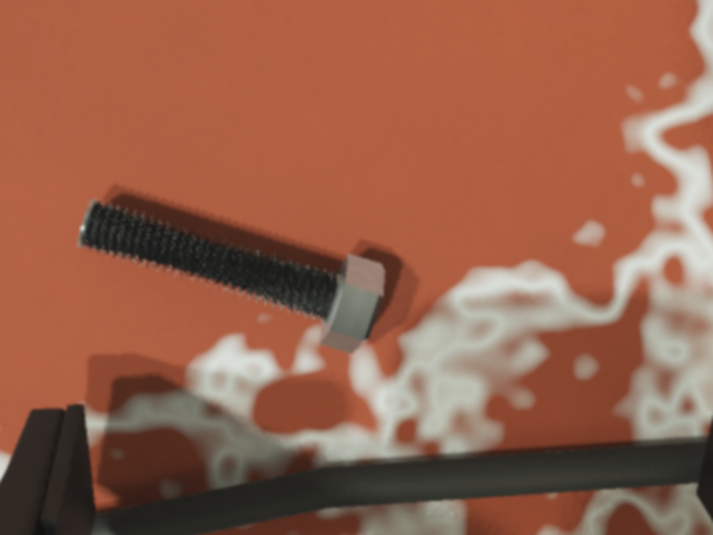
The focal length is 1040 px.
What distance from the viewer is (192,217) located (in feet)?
0.392

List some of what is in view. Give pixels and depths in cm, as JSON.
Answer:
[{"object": "bolt", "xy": [278, 281], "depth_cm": 11.5}]

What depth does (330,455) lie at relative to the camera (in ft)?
0.412

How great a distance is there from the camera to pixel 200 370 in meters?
0.122

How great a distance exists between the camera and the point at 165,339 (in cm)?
12.1

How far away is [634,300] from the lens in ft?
0.415

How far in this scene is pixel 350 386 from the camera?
0.124 meters

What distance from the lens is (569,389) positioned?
12.7cm

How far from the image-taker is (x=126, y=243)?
0.112 metres
